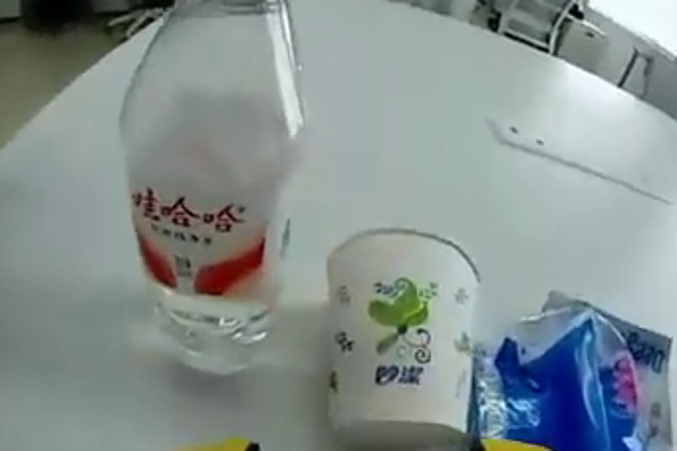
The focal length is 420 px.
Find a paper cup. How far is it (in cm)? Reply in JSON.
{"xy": [400, 285], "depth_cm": 16.2}
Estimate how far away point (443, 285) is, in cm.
16.5
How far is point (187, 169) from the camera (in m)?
0.096
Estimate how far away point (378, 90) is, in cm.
42.8
